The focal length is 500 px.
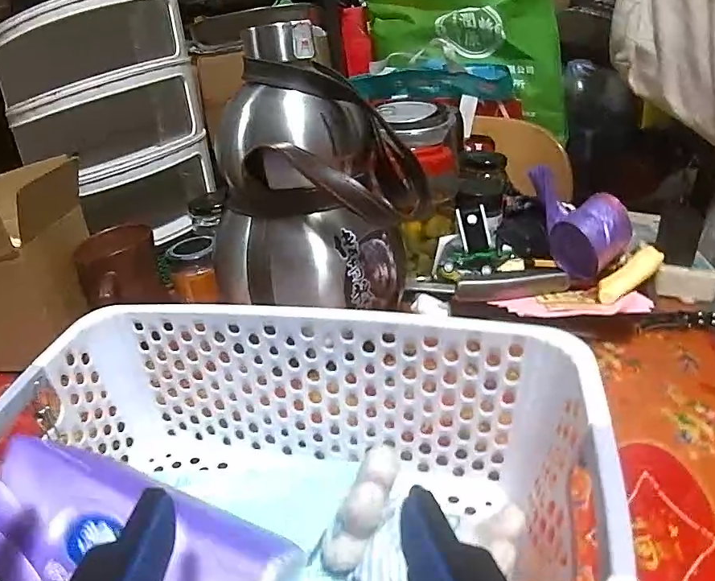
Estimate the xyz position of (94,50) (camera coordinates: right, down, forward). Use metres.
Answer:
(-0.260, -0.266, 0.423)

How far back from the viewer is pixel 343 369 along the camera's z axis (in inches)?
10.90

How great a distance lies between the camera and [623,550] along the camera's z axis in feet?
0.427

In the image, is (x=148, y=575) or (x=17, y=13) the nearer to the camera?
(x=148, y=575)

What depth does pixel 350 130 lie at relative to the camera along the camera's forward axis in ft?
1.119

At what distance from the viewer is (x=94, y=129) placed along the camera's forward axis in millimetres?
461

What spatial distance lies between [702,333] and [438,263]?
0.306 m

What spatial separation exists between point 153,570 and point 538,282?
43.4cm

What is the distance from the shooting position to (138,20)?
0.440 metres

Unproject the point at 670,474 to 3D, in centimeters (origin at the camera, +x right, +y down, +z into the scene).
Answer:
(23.7, 12.1, 29.3)

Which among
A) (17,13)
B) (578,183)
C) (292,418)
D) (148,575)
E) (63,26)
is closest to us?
(148,575)

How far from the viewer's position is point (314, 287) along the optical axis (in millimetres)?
352

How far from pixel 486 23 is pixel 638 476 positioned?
809 mm

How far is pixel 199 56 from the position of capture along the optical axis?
830 mm

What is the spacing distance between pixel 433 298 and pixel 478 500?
22.3 cm

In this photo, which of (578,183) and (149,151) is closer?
(149,151)

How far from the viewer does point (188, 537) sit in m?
0.143
